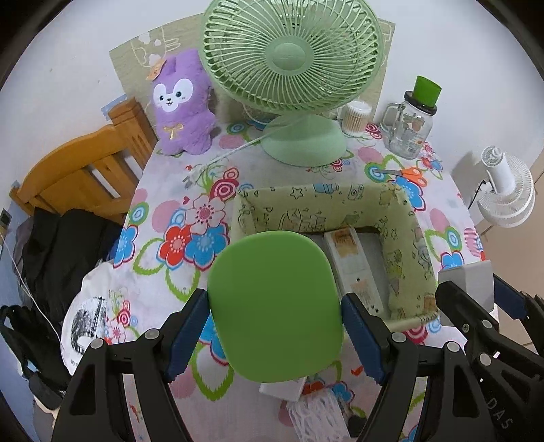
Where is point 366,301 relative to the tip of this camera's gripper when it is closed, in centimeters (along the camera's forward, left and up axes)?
(8.7, -10.7, -3.9)

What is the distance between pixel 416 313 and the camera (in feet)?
0.546

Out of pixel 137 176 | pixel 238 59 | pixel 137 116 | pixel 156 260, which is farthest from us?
pixel 137 176

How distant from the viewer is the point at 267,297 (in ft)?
0.358

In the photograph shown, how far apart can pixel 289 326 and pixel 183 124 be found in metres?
0.382

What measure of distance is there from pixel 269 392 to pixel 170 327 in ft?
0.560

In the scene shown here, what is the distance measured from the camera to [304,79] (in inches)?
7.17

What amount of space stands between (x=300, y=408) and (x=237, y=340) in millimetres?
165

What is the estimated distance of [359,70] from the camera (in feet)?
0.543

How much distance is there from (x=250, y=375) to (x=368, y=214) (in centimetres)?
21.9

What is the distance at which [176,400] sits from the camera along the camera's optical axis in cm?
19.1

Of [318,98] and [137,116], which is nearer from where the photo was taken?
[318,98]

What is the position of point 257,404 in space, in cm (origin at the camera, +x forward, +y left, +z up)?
(19.3, 2.0, -20.2)

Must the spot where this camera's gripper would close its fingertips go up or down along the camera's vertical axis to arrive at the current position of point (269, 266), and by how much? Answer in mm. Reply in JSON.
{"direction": "up", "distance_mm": 19}

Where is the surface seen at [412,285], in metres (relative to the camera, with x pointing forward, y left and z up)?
(0.184, -0.148, -0.051)

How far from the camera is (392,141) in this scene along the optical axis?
0.357 metres

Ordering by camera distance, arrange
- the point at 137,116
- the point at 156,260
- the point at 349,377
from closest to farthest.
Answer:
the point at 349,377, the point at 156,260, the point at 137,116

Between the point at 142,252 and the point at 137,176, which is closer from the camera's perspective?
the point at 142,252

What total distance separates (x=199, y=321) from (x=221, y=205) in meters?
0.251

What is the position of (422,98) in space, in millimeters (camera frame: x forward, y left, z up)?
(244, -269, 252)

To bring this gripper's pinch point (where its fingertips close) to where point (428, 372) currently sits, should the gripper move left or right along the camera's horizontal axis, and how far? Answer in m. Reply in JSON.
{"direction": "right", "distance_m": 0.063}

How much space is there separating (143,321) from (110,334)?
78mm

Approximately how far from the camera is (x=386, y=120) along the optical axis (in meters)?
0.363

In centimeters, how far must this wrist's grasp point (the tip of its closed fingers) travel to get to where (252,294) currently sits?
2.5

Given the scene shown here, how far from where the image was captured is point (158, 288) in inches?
10.40

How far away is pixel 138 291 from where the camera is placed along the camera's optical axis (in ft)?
0.858
